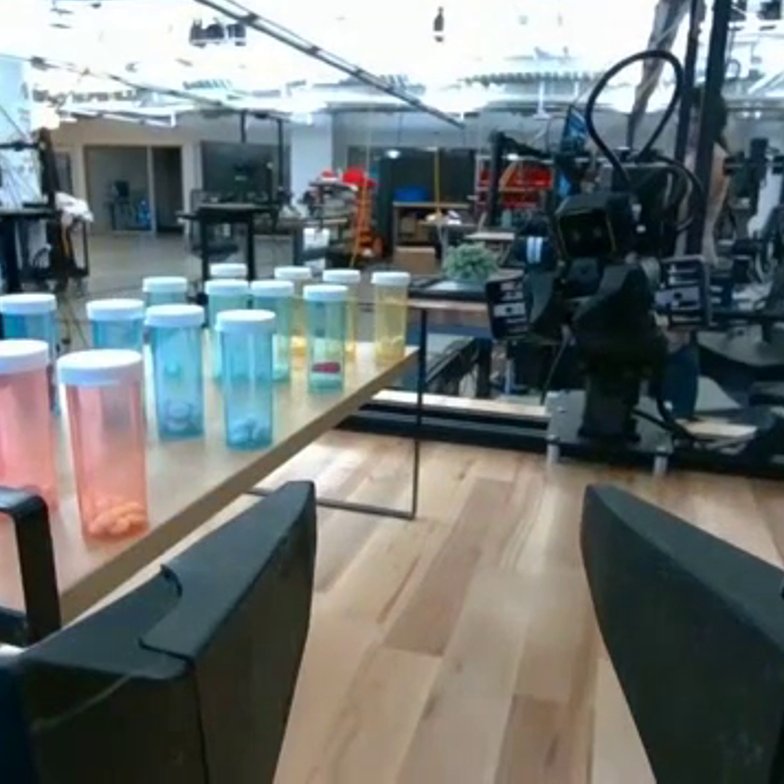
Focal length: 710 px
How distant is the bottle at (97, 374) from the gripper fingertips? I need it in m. About 0.169 metres.
